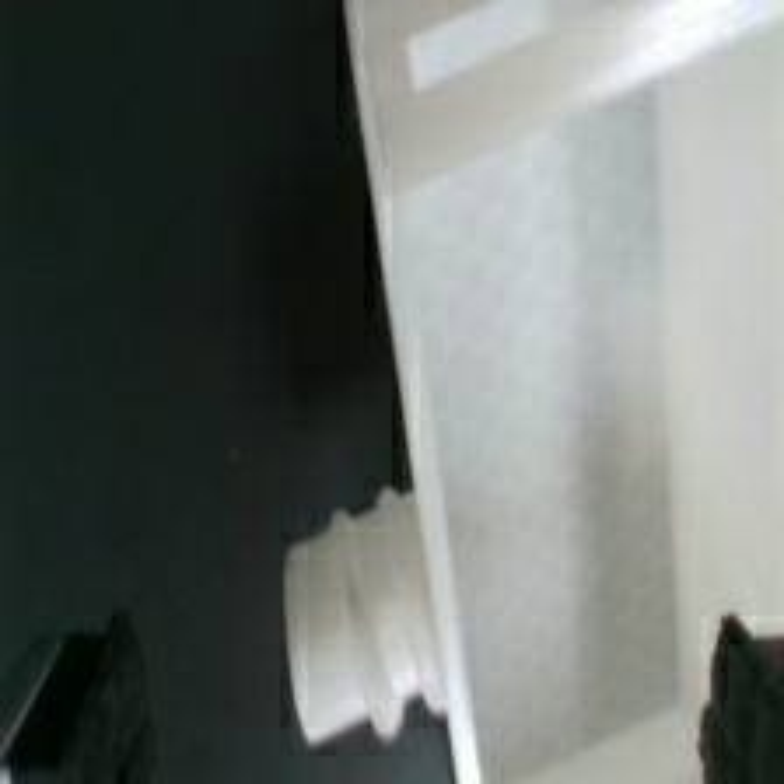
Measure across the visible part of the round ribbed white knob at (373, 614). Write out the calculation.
True size ≈ 2.5 cm
Opposite edges: (287, 626), (429, 607)
Apparent size = √((429 − 287)² + (626 − 607)²) = 143 px
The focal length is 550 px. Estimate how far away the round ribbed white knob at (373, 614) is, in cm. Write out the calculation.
Distance from the camera = focal length × true size ÷ apparent size = 550 × 2.5 ÷ 143 = 9.6 cm
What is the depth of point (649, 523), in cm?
14.4
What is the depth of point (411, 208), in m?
0.121
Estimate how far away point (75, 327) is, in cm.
12.0
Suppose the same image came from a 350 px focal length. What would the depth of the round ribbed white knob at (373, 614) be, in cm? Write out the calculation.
Distance from the camera = focal length × true size ÷ apparent size = 350 × 2.5 ÷ 143 = 6.1 cm
